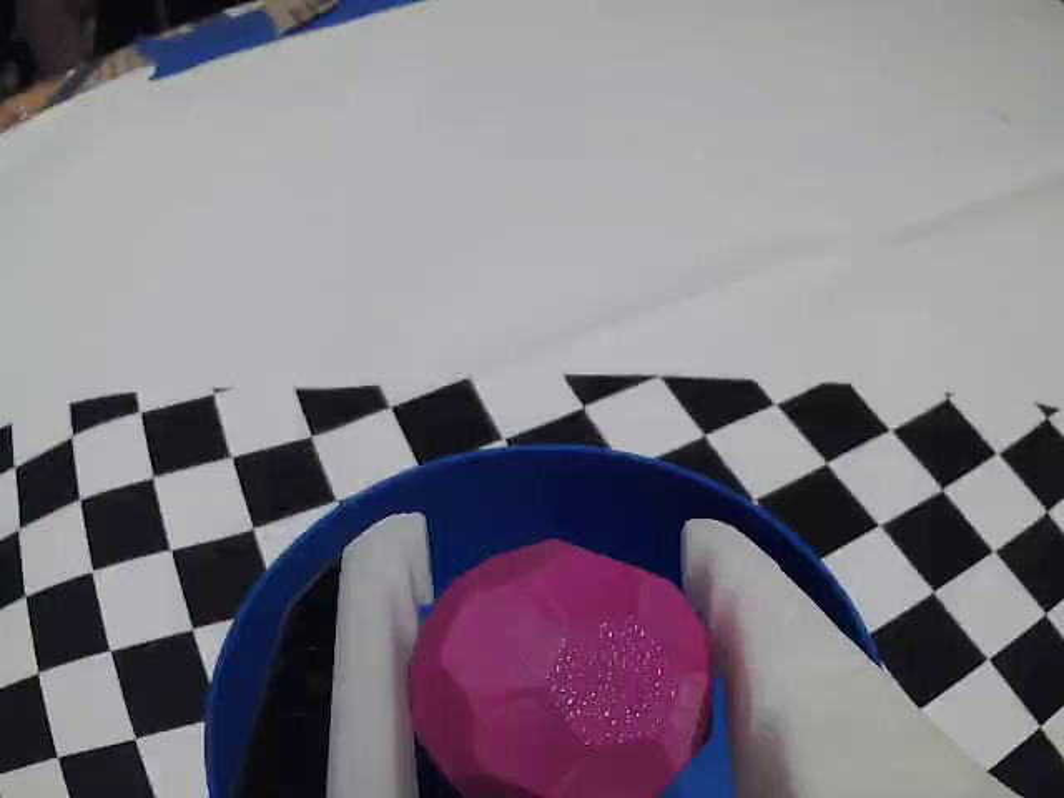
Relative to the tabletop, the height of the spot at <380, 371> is zero centimetres.
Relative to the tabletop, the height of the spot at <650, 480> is four centimetres.
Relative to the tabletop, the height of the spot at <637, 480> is three centimetres.
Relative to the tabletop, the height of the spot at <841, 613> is four centimetres.
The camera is sixteen centimetres above the tabletop.
